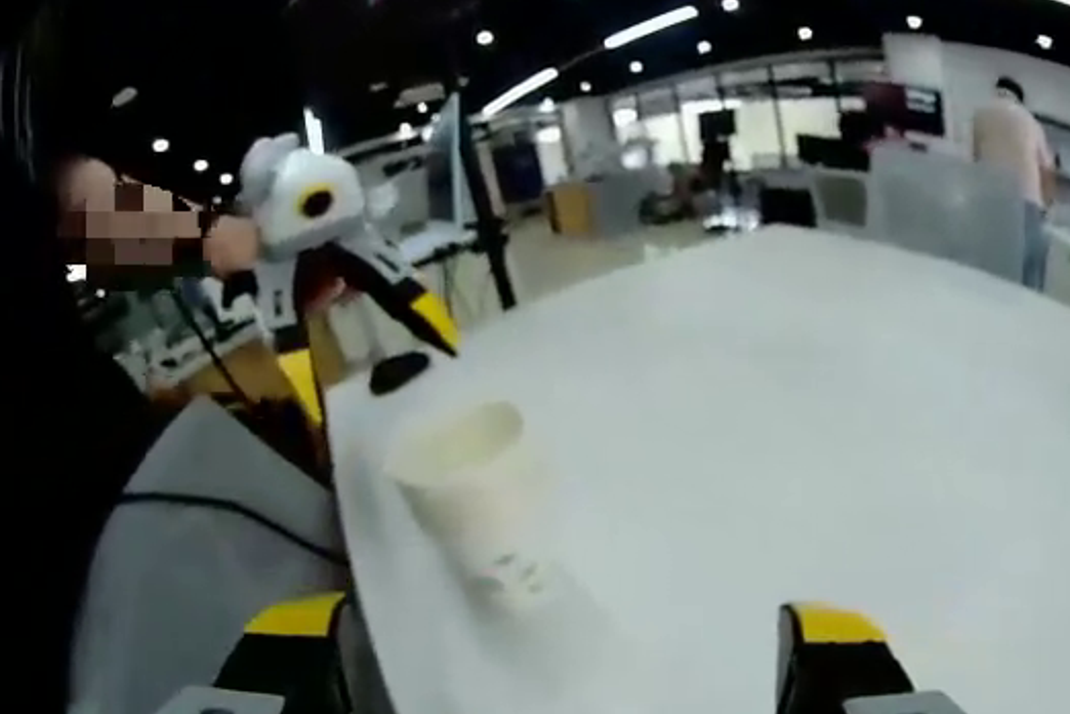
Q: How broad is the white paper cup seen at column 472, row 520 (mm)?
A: 64mm
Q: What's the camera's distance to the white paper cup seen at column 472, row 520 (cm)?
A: 19.1cm
